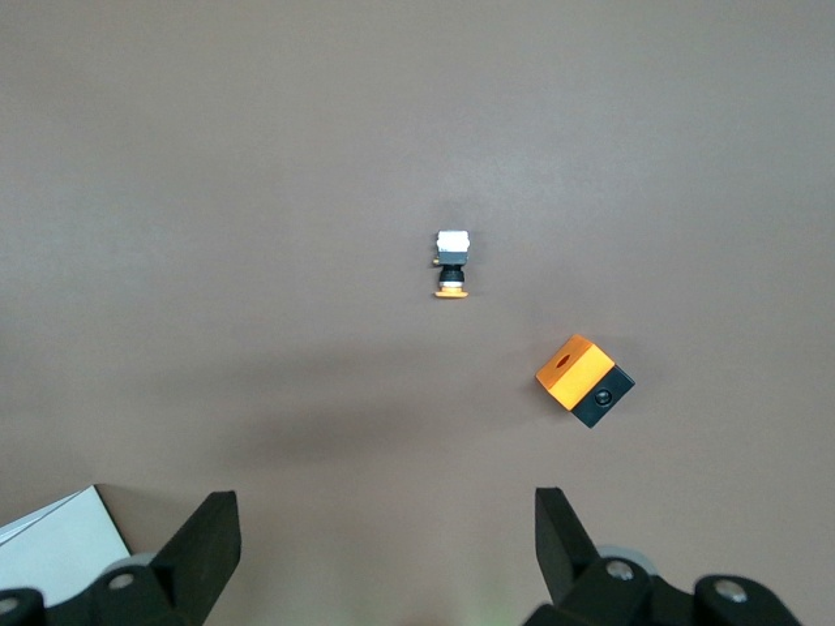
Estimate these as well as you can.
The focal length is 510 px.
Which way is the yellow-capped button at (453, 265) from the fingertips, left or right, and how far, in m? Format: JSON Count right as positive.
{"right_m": 0.053}
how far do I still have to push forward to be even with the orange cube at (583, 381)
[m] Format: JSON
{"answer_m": 0.373}
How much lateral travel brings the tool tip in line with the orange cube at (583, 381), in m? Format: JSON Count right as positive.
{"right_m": 0.190}
